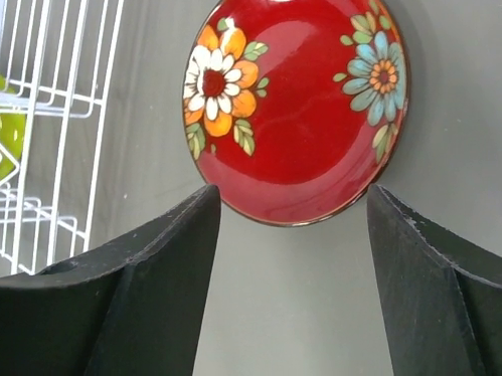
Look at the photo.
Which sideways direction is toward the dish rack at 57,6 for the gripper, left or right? Left.
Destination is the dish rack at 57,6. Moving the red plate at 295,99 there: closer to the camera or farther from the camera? Farther.
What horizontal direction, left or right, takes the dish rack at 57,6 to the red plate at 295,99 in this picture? Right.
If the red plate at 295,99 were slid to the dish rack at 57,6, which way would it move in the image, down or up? Up.
